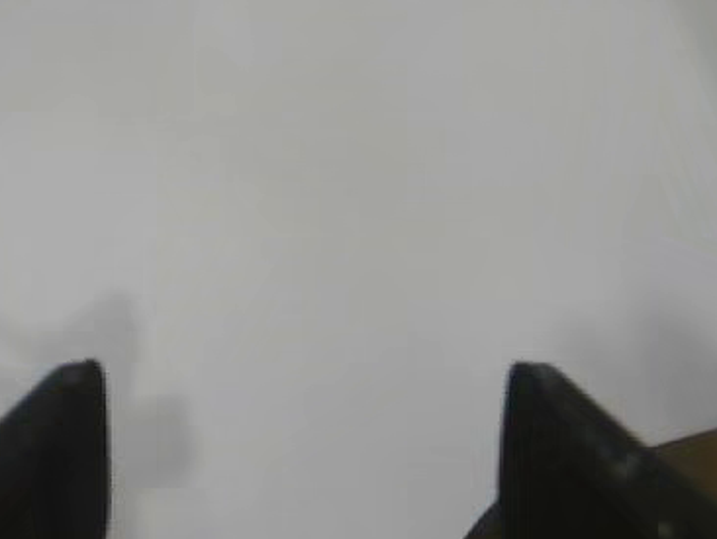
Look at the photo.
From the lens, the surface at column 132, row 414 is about twelve inches away.
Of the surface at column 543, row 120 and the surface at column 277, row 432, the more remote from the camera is the surface at column 543, row 120.
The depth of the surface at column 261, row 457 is thirteen inches.
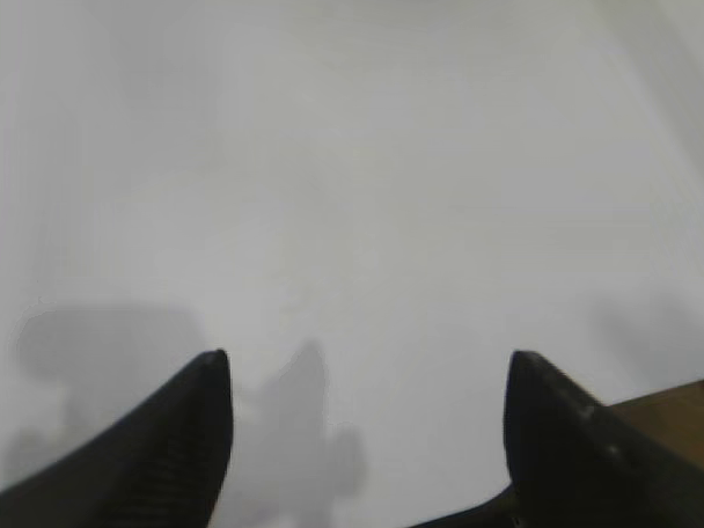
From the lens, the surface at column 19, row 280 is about eleven inches away.
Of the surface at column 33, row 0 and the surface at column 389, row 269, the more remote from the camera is the surface at column 33, row 0.
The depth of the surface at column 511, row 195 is twelve inches.
